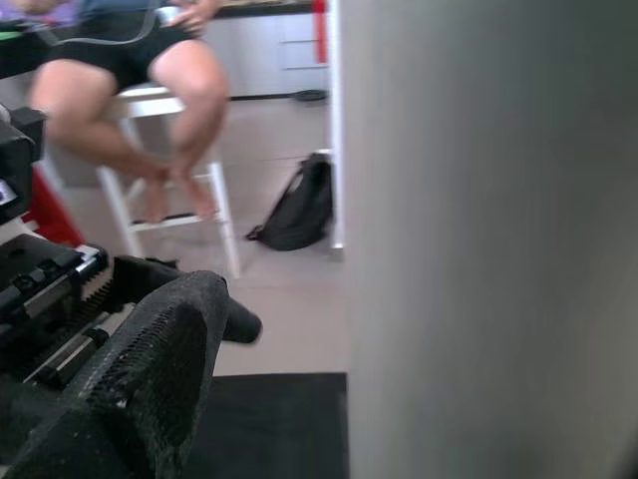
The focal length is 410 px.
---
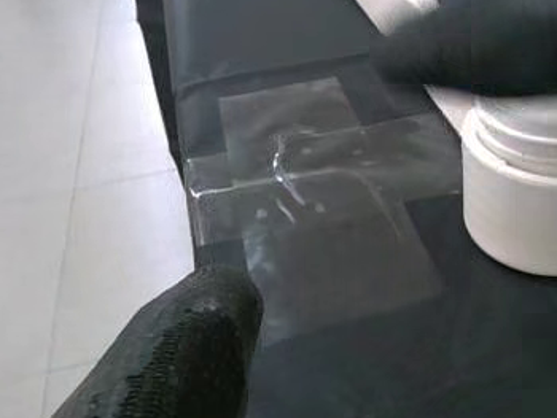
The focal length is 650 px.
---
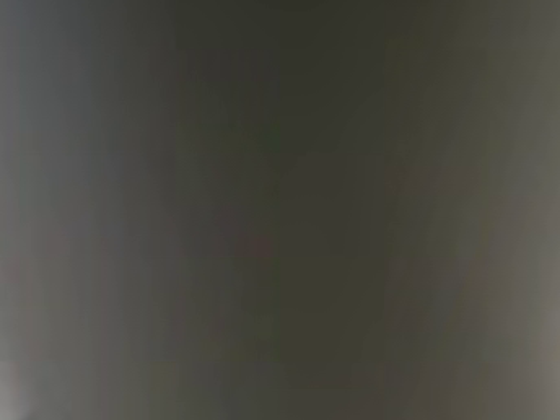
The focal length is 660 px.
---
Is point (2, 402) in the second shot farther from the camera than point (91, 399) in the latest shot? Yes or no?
yes
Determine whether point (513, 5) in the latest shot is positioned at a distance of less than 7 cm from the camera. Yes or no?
yes
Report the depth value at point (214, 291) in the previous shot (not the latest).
9.2 cm
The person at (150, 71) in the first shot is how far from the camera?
98.6 cm
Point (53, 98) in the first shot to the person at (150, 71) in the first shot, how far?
22.1 cm
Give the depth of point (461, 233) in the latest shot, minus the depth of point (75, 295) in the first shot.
-13.2 cm
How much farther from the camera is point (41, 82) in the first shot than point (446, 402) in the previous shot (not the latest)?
72.4 cm
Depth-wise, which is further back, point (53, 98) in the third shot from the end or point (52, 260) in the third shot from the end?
point (53, 98) in the third shot from the end
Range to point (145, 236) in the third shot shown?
4.4 cm
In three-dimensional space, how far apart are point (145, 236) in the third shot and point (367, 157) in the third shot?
1.5 cm
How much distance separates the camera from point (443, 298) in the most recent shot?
4.9 cm
